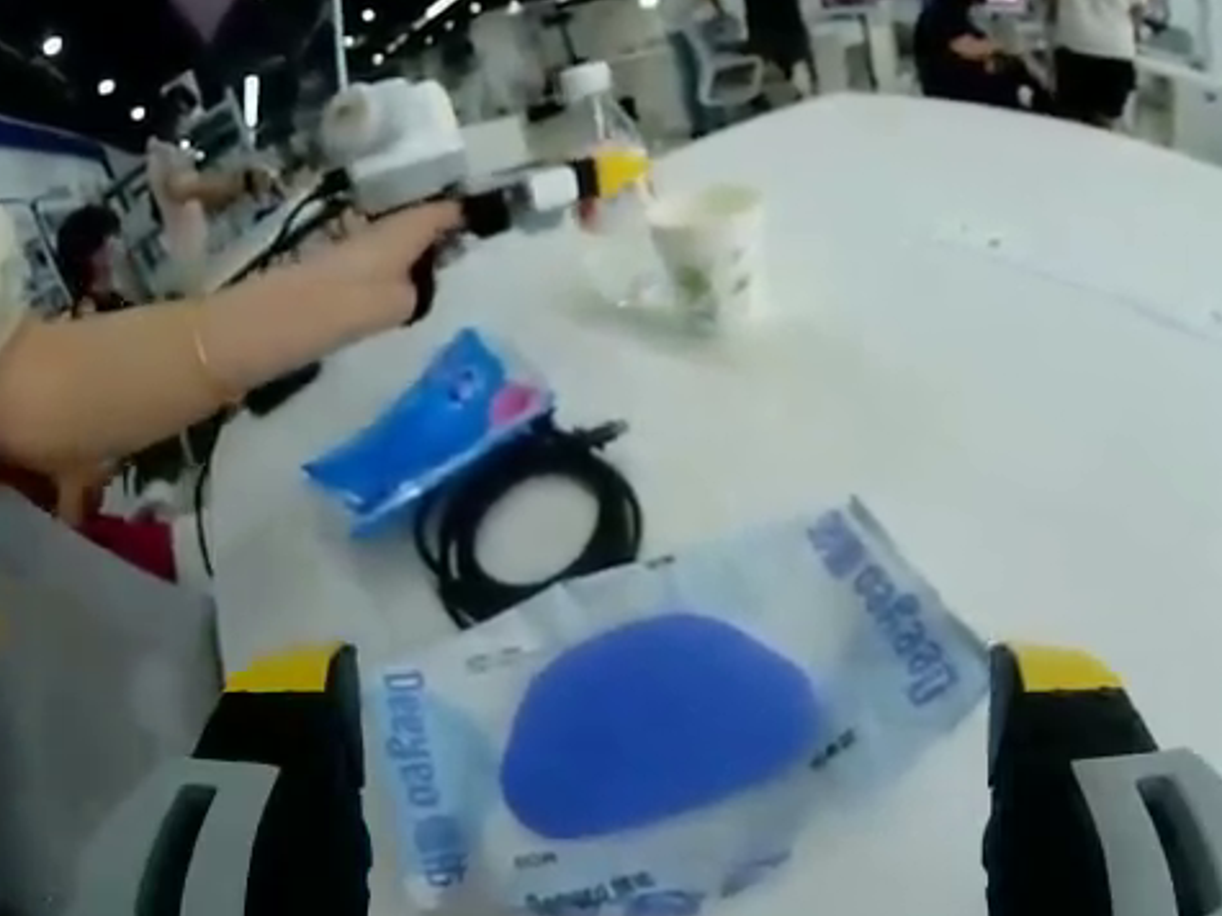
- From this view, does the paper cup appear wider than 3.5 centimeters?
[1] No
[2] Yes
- [2]
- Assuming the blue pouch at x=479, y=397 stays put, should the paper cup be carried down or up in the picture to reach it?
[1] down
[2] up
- [1]
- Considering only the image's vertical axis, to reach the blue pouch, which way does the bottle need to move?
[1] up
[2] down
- [2]
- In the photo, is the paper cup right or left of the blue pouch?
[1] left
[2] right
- [2]
